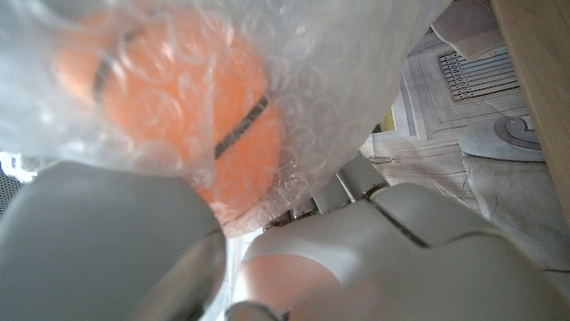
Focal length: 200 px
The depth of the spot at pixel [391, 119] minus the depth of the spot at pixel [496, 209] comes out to 14.6cm.
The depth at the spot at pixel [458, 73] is 46.0cm.
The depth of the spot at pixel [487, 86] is 42.2cm.
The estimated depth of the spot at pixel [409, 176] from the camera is 41.6cm.
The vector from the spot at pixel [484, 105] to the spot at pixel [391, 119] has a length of 16.9cm.
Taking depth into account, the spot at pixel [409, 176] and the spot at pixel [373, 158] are 8.2cm apart.
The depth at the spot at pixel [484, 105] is 41.3cm.
